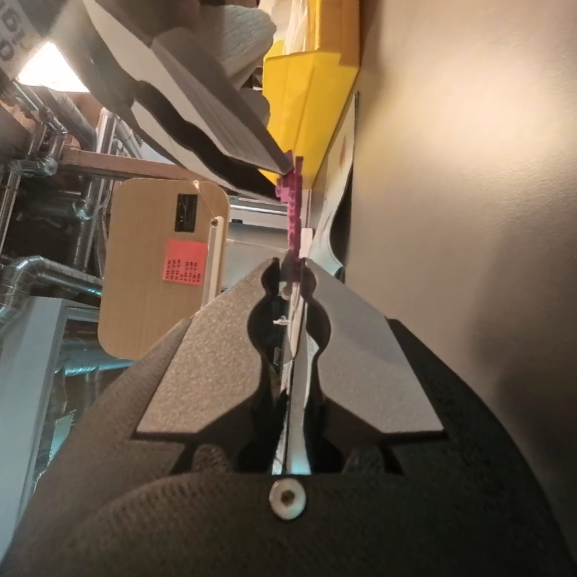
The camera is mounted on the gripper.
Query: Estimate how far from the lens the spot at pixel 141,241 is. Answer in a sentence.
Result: It's roughly 1.9ft from the lens.
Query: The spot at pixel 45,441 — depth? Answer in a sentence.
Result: The camera is 10.1ft from the spot at pixel 45,441.
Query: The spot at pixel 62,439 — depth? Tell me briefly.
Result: 11.0ft.
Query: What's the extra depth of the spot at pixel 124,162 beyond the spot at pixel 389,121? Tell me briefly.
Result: 8.9ft.
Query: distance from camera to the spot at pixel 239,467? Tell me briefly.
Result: 1.1ft.
